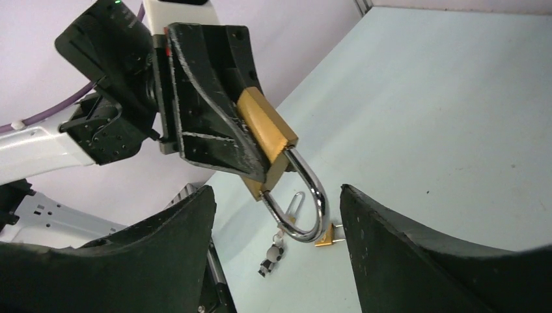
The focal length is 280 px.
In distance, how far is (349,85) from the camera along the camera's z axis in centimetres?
63.9

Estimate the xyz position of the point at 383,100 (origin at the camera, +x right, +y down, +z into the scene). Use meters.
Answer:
(0.207, -0.112, 0.548)

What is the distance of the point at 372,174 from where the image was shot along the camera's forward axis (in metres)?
0.48

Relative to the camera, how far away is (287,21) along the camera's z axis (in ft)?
2.42

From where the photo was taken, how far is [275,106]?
2.760ft

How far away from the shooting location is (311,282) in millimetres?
437

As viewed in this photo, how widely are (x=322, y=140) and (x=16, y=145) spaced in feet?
1.56

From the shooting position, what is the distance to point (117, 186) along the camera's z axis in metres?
0.76

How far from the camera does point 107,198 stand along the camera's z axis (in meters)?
0.77

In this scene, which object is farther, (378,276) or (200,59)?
(200,59)

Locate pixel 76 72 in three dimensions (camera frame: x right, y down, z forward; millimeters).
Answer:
(-434, -183, 597)

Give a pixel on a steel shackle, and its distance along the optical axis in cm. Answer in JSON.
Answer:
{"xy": [267, 134], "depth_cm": 17.3}

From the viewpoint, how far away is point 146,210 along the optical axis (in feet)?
2.73

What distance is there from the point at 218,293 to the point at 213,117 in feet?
1.46

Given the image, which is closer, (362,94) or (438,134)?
(438,134)

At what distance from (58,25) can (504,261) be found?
74.3 centimetres

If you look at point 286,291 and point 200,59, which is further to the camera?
point 286,291

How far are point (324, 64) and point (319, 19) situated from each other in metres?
0.14
